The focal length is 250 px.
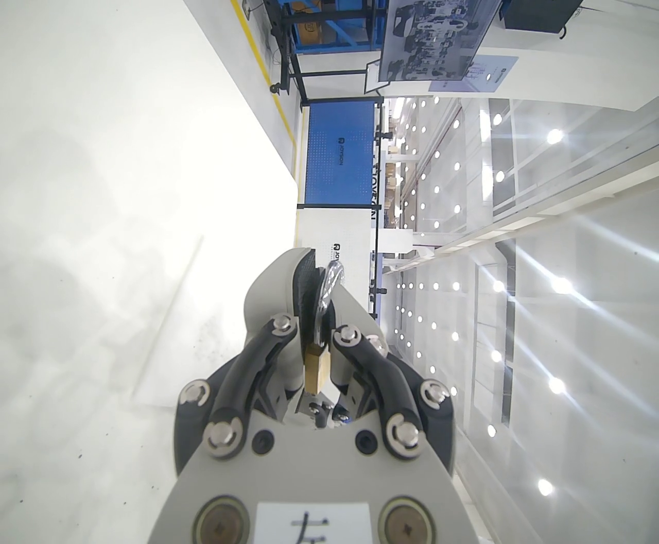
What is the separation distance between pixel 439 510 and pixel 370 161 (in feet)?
12.219

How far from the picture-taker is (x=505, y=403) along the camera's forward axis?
17.081ft

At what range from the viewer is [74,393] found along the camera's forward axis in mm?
168

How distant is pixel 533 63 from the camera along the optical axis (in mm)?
2498

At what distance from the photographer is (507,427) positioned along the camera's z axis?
5.074m

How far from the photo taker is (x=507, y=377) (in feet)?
17.040

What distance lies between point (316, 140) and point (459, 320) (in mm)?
5521

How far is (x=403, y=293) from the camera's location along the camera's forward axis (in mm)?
7315

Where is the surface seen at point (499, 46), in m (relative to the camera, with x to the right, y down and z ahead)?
(1.926, -2.414, 2.387)

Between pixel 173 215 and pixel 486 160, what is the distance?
702.5 centimetres

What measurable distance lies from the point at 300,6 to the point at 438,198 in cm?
562.9

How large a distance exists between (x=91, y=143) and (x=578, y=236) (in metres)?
6.644

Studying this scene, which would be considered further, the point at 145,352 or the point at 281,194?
the point at 281,194

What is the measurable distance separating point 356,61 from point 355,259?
7.693 feet

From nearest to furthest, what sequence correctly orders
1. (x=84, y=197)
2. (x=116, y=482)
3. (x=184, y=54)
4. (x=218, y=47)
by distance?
1. (x=84, y=197)
2. (x=116, y=482)
3. (x=184, y=54)
4. (x=218, y=47)

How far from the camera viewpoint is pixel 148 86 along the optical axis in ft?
0.675

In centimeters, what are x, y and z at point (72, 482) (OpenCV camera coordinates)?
(-18.9, 16.0, 16.3)

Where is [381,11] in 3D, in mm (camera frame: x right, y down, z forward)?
(475, -2019, 1763)

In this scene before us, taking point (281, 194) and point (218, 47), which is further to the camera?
point (218, 47)

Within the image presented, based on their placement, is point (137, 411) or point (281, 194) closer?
point (137, 411)

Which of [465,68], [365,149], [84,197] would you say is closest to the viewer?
[84,197]

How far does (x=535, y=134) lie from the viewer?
4.622 m

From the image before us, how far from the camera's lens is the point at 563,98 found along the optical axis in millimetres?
2911
